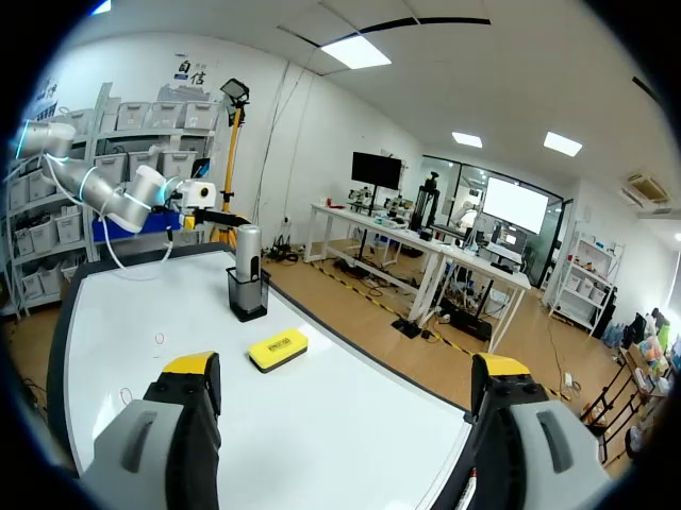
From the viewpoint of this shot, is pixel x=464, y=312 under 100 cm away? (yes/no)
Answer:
No.
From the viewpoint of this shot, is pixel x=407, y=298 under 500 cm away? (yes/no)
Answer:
Yes.
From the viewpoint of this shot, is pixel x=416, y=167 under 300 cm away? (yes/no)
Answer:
No.
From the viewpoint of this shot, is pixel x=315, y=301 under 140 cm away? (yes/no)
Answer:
No.
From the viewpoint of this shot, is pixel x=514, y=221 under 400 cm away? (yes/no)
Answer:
Yes.
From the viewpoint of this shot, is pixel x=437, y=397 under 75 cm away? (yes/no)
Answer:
Yes.
